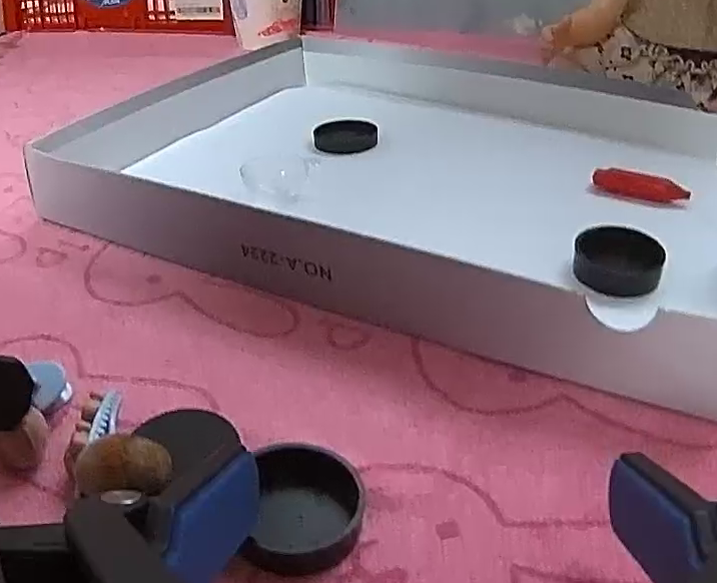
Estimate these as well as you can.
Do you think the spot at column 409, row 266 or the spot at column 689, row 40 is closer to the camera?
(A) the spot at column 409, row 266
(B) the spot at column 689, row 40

(A) the spot at column 409, row 266

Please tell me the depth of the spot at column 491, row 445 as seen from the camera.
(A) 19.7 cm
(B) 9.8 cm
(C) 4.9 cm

(A) 19.7 cm

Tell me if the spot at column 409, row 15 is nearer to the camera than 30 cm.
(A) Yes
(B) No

(B) No

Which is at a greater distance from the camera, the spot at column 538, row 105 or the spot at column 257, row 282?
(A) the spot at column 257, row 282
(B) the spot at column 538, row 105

(B) the spot at column 538, row 105

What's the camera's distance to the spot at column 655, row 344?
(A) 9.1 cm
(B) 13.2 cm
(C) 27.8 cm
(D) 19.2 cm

(D) 19.2 cm

